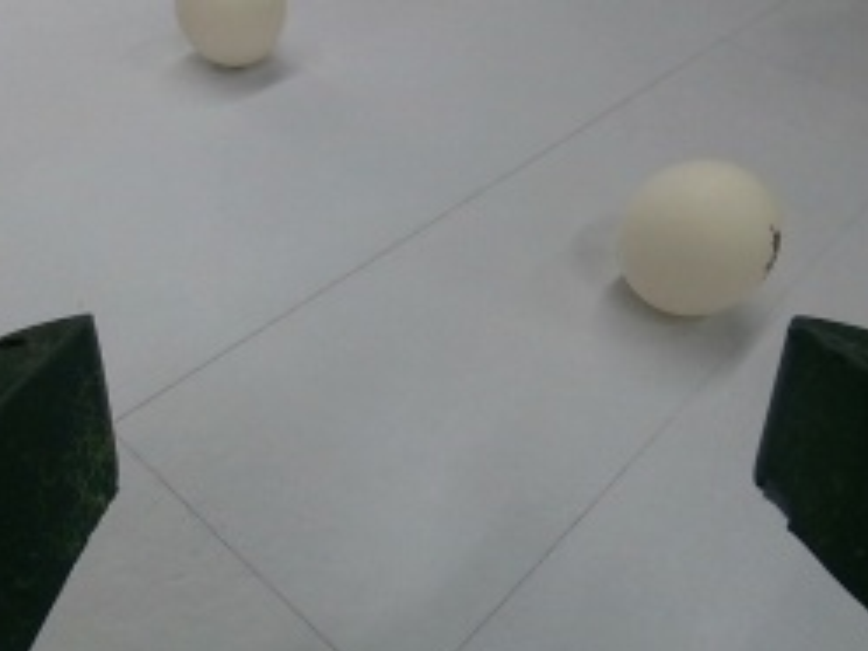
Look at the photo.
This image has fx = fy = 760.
### What's the actual width across the white ball at pixel (701, 232)? [cm]
3.7cm

